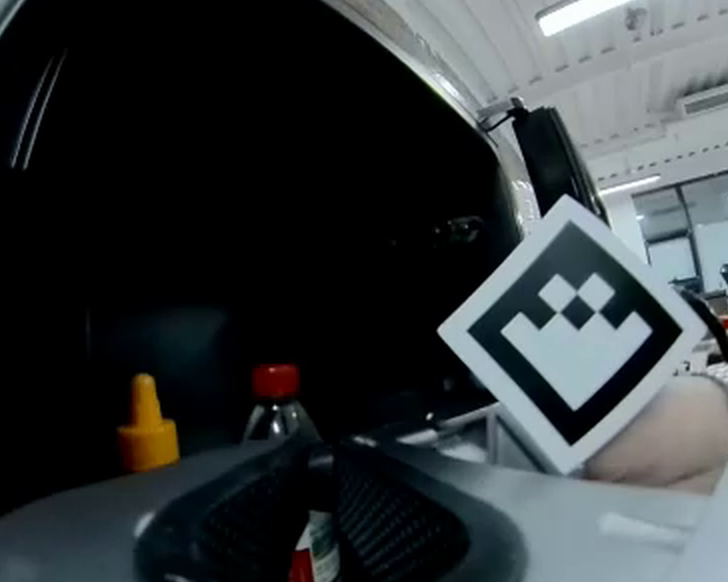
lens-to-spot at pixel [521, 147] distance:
26.4 centimetres
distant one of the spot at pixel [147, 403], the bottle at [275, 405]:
the bottle at [275, 405]
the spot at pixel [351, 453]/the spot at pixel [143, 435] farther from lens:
the spot at pixel [143, 435]
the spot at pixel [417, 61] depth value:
17.0 centimetres
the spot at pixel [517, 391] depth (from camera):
9.2 centimetres
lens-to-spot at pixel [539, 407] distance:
8.9 centimetres
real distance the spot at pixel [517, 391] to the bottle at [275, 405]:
14.0 centimetres
